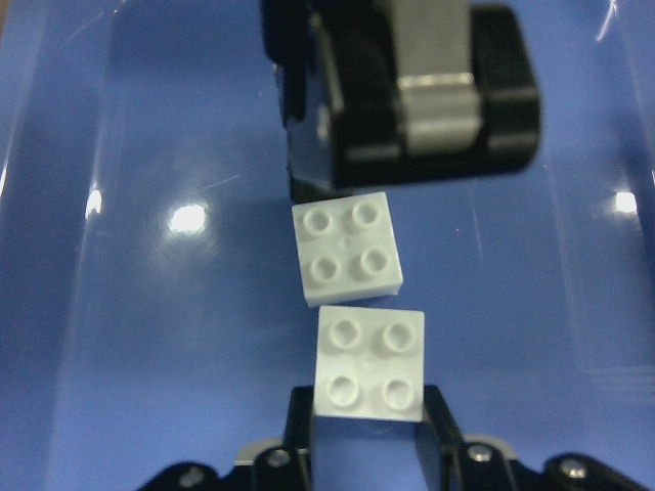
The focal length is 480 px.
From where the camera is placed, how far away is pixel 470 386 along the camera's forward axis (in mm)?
161

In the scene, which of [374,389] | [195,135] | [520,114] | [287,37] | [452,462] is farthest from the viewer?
[195,135]

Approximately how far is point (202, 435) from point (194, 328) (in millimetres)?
36

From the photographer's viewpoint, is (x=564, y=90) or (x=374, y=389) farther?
(x=564, y=90)

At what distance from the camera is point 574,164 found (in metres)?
0.182

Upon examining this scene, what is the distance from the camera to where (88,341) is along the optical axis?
0.553ft

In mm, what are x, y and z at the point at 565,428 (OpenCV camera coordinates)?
(78, 60, 156)

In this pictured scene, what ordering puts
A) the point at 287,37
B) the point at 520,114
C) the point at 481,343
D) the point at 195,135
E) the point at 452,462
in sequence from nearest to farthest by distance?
the point at 520,114 < the point at 287,37 < the point at 452,462 < the point at 481,343 < the point at 195,135

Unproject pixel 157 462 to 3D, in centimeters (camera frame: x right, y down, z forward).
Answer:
(-5.7, 7.2, 15.7)

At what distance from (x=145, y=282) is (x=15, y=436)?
0.204ft

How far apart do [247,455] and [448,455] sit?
6.3 centimetres

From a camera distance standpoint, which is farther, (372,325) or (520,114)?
(372,325)

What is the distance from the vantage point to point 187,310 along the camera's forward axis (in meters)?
0.171

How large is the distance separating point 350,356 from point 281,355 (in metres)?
0.031

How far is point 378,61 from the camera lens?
0.214 feet

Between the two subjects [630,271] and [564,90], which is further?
[564,90]

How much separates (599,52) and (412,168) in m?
0.176

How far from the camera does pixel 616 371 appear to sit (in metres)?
0.161

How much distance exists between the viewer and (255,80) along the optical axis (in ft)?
0.643

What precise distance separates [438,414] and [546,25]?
0.545 ft

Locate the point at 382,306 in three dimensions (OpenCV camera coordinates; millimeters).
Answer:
(19, 22, 169)

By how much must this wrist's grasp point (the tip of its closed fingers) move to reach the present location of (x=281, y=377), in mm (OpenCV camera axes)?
(-28, -12, 3)

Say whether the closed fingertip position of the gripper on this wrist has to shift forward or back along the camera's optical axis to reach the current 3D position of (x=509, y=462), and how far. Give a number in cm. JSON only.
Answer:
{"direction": "back", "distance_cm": 5.0}

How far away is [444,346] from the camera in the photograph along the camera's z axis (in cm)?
16.5

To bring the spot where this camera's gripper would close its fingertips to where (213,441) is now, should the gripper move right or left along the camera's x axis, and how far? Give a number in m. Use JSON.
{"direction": "left", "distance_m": 0.050}

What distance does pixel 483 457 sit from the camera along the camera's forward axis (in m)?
0.111

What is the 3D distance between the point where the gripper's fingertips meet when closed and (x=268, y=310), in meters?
0.049
